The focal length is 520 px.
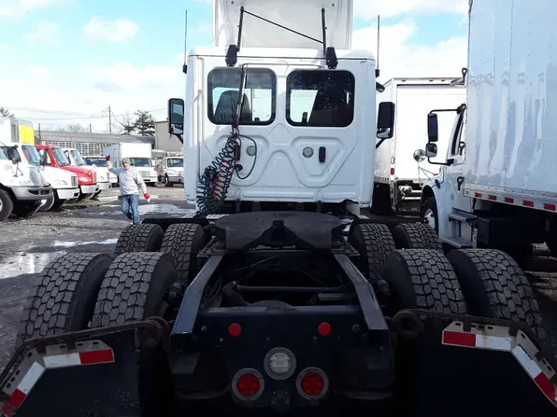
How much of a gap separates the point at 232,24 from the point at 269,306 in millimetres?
4429

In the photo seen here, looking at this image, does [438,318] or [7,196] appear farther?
[7,196]

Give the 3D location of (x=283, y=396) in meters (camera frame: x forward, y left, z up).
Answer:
(2.27, -0.02, -0.83)

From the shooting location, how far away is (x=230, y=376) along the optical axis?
230 centimetres

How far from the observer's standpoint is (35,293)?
2.66m

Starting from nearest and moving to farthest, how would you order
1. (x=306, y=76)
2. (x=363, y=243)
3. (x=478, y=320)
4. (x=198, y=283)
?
1. (x=478, y=320)
2. (x=198, y=283)
3. (x=363, y=243)
4. (x=306, y=76)

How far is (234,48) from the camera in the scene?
5.32 m

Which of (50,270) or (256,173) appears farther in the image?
(256,173)

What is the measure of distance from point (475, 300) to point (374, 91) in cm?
319

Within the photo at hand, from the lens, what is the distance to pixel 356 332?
2.32 meters

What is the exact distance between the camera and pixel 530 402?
233 cm

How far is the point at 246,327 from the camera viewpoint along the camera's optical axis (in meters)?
2.28

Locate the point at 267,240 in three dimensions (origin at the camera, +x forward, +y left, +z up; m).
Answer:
(3.52, 0.07, -0.22)

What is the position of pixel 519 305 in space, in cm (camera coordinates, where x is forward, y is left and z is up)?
(266, -124, -50)

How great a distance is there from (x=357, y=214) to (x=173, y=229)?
2091 millimetres

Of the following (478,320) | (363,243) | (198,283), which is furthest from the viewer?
(363,243)

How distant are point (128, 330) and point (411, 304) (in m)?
1.42

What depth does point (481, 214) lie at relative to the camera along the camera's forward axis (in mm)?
6629

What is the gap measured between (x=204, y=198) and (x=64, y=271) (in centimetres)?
283

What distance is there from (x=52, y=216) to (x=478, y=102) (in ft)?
40.8

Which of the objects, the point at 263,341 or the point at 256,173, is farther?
the point at 256,173

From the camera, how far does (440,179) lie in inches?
331

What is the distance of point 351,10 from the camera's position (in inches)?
235
